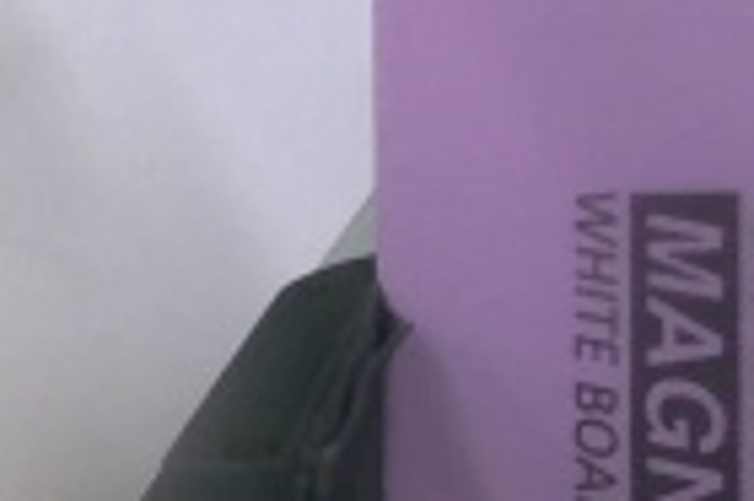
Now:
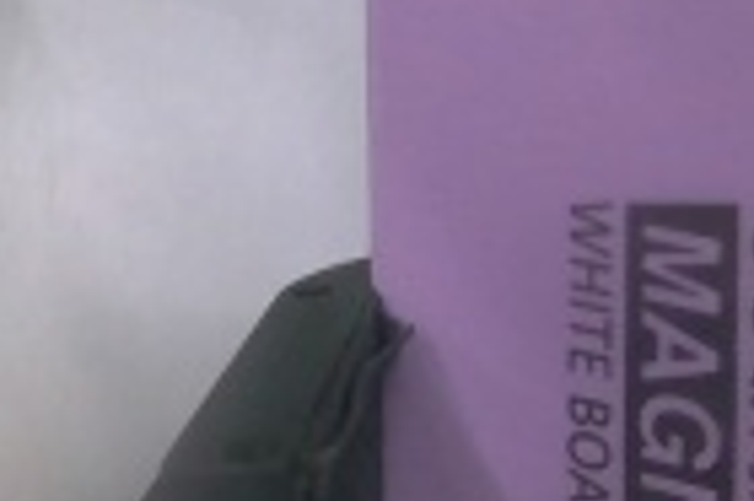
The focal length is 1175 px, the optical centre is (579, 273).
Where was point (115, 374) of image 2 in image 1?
out of view
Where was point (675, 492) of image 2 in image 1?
moved
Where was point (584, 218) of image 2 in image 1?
moved
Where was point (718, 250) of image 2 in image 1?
moved
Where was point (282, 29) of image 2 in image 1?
[101, 280]
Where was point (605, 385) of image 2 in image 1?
moved
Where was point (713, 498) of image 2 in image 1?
moved
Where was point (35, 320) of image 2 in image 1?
out of view
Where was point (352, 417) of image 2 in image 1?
on the gripper
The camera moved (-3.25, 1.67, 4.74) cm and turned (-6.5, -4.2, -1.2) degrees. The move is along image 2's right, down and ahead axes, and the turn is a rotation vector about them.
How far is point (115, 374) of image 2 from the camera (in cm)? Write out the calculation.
Same point in image 1: out of view, so can't triangulate
Depth by eye ≈ 19.3 cm
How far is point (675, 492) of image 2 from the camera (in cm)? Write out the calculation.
Same point in image 1: it moved, so can't triangulate
Depth by eye ≈ 7.9 cm
